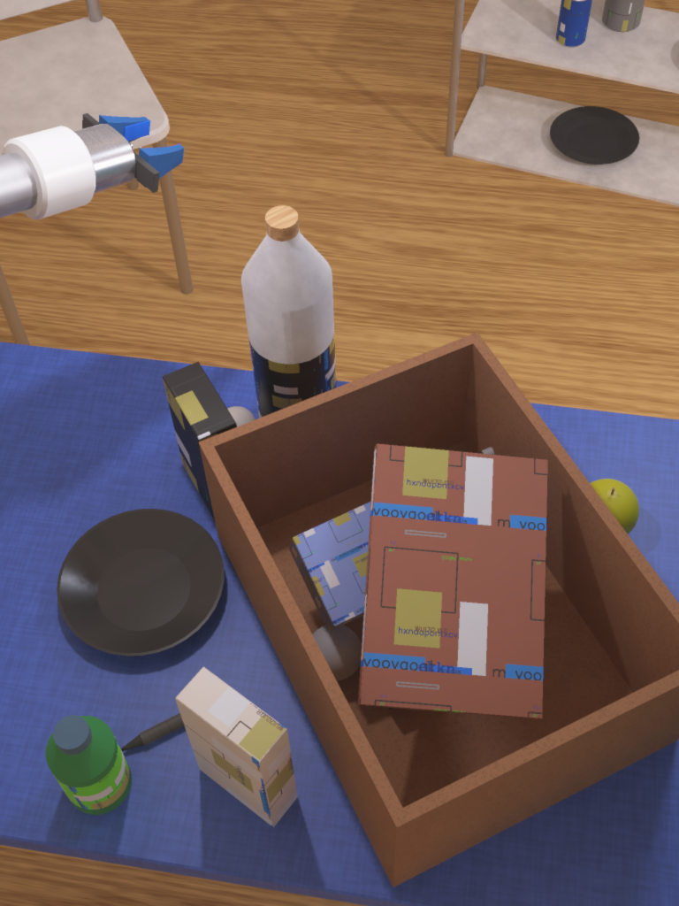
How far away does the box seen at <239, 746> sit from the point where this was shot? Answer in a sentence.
I'd estimate 906 millimeters.
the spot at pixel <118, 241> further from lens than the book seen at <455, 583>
Yes
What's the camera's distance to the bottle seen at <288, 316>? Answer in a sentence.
I'd say 1087 millimeters.
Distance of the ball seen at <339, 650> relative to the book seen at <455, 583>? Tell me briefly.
Estimated: 144 millimeters.
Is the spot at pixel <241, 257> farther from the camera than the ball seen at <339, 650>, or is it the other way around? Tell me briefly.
The spot at pixel <241, 257>, by depth.
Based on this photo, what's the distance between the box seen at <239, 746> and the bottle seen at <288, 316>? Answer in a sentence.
I'd say 405 millimeters.
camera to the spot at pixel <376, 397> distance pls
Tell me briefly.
Around 1130 millimeters.
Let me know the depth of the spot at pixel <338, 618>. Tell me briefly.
About 1025 millimeters.
